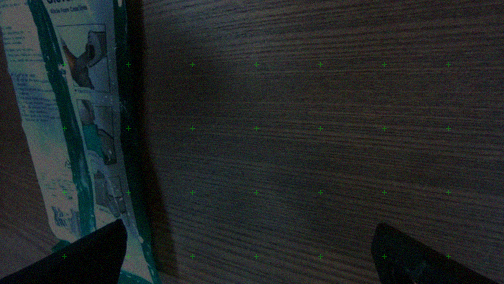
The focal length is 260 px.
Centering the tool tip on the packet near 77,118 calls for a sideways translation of 12.6 cm left.
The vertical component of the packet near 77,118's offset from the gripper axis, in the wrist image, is 0.9 cm up.
